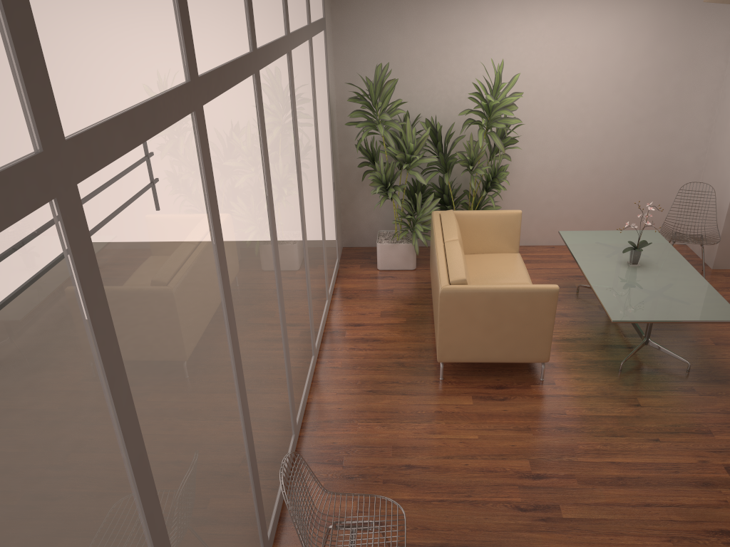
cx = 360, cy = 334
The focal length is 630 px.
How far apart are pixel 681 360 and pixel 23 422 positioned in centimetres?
490

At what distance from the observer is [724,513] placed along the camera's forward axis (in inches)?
144

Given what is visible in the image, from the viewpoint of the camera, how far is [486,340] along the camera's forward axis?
476 cm

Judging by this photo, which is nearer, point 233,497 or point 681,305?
point 233,497

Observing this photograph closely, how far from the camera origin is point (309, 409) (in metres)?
4.68

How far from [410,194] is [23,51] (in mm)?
5733

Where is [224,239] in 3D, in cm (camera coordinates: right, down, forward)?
(-57, -40, 263)

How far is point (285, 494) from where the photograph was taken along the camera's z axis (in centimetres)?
271

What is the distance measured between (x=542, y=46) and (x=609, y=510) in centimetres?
473

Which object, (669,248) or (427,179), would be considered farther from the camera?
(427,179)

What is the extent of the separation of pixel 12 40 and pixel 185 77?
1.01 m

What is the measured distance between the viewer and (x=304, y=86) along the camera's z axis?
4.66m

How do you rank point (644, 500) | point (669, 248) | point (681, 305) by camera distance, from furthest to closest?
point (669, 248) → point (681, 305) → point (644, 500)

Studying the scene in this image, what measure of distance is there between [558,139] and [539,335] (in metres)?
3.03

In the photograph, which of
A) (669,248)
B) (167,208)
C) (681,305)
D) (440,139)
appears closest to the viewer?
(167,208)

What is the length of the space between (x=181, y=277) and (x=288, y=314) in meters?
1.92

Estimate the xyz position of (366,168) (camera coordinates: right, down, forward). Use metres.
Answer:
(0.06, -1.86, 7.04)

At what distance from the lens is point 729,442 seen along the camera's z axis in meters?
4.20

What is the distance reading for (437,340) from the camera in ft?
15.8

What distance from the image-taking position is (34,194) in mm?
1274

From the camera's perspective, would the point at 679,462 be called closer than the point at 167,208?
No

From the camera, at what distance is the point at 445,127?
22.2ft

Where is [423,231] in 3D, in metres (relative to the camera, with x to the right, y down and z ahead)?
(0.69, -1.11, 6.82)
